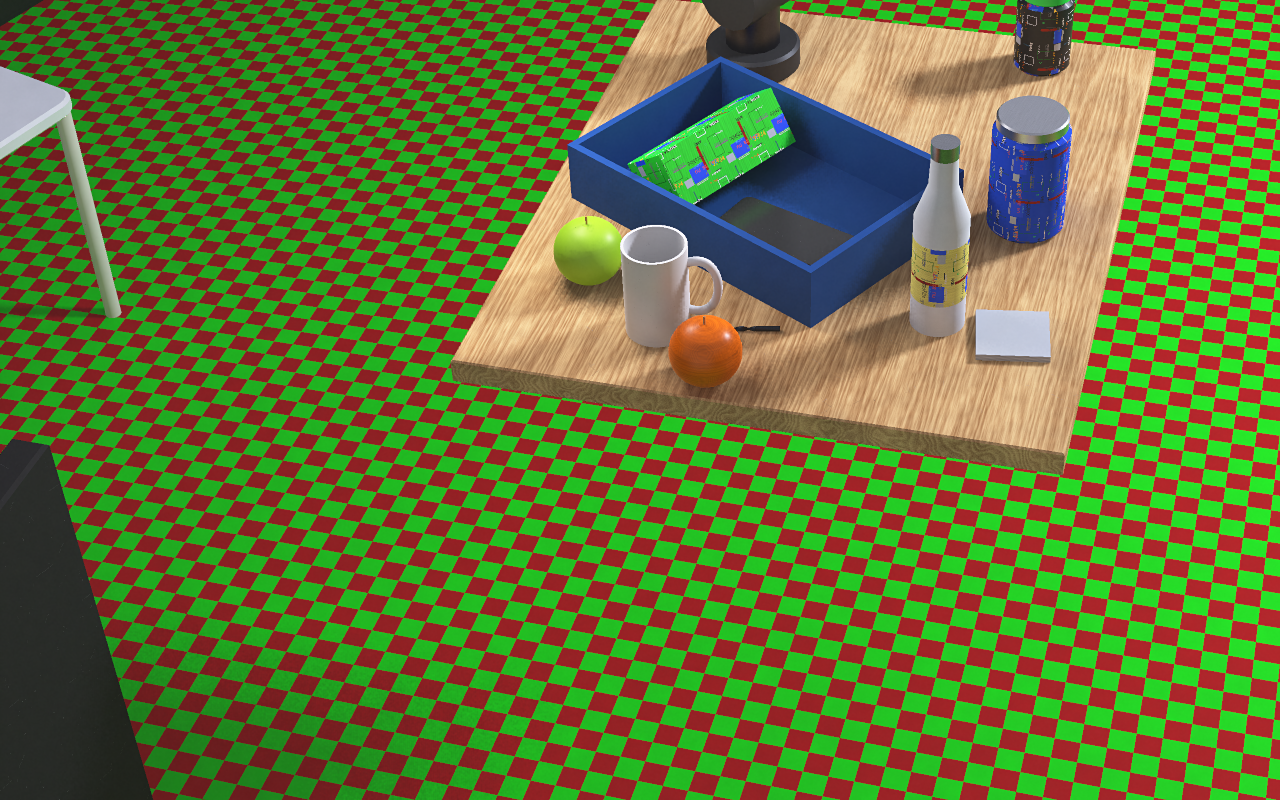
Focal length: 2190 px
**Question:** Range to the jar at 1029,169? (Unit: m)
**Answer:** Roughly 2.42 metres.

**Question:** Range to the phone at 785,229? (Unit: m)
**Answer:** Roughly 2.52 metres.

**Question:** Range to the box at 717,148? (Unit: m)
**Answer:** Roughly 2.54 metres.

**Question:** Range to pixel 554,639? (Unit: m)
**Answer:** Roughly 3.32 metres.

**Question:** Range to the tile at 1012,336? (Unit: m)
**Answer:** Roughly 2.35 metres.

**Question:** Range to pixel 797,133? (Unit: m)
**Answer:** Roughly 2.65 metres.

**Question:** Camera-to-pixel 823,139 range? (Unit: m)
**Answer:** Looks like 2.62 metres.

